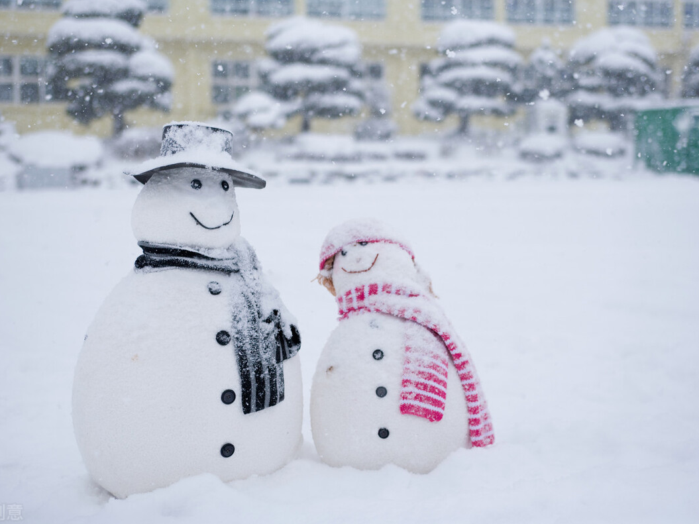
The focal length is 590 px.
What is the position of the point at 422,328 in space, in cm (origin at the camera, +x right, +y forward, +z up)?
(30, 243, -27)

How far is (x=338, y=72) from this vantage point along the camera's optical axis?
16113mm

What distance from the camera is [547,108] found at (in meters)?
19.0

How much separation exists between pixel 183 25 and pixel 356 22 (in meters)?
5.87

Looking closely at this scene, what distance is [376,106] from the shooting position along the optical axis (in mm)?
20631

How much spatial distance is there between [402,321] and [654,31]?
2443 centimetres

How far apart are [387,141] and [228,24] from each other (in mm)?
6993

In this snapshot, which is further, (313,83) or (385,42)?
(385,42)

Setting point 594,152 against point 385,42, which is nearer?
point 594,152

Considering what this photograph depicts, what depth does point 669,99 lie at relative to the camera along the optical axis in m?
21.6

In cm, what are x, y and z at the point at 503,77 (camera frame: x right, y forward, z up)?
(447, 1734, 538)

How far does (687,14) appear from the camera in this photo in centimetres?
2200

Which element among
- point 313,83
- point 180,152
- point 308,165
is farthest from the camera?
point 313,83

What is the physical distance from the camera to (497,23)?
20.9 metres

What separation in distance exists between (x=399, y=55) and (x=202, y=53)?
23.4 ft

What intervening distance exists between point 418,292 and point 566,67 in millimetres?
19576

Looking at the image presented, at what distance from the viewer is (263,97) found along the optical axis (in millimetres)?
16703

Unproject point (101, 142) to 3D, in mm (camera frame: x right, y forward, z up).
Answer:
(-6446, 15421, 3106)

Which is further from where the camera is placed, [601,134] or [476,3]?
[476,3]

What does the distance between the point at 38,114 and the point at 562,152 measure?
1631 cm

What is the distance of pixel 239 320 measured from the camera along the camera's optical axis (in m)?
2.18

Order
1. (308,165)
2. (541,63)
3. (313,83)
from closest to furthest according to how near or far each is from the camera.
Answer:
(308,165) → (313,83) → (541,63)

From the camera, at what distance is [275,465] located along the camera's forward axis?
2.30m
